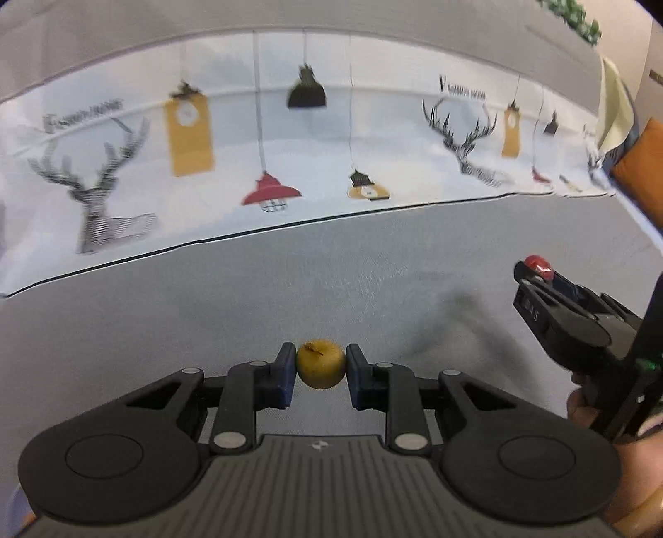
Camera-to-point [125, 458] range? In camera coordinates, point [125, 458] has a depth of 46mm.
If you stretched a string from point [280, 424] straight to point [301, 99], how long would it be? Measured in 3D, the distance from point [280, 424] to point [301, 99] is 399mm.
Is it point [232, 393] or point [86, 118] that's closer to the camera? Comparing how far point [232, 393] and point [86, 118] are from the camera, the nearer is point [232, 393].
Judging by depth only, is point [99, 391] nearer to the viewer than point [301, 99]? True or false? True.
How far is point [86, 118] to point [232, 393]? Measured in 3D, the distance from point [86, 118] to point [232, 393] is 438mm.
How far is point [140, 47] from me, looking through this camera? The depth at point [140, 47] is 264mm.
Point [280, 424] — depth? The depth at point [280, 424] is 216mm.
How far does point [140, 47] sit from point [99, 391]? The distance separating point [99, 391] and point [140, 47] is roughly 408mm.
